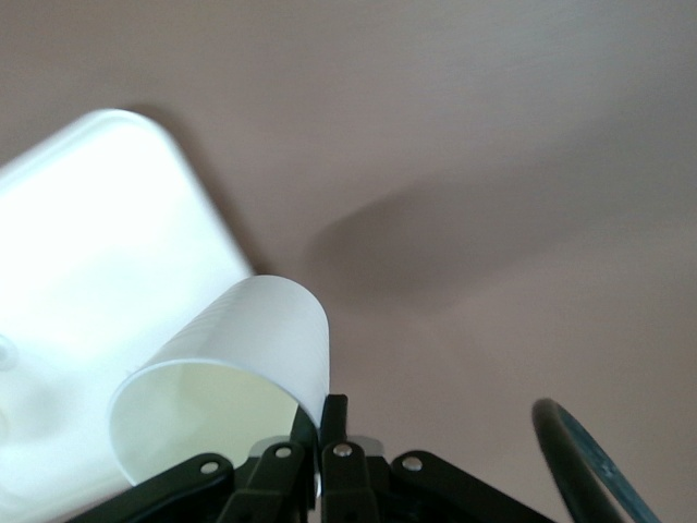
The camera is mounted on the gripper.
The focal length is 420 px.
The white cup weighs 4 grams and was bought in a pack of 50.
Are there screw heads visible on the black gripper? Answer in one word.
Yes
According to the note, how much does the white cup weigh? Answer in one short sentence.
The white cup weighs 4 grams.
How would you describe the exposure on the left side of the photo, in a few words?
Very bright, nearly washed out
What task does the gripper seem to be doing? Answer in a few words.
Handling a white cup
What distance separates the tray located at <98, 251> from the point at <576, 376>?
32.6 cm
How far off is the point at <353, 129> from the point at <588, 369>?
21.9 cm
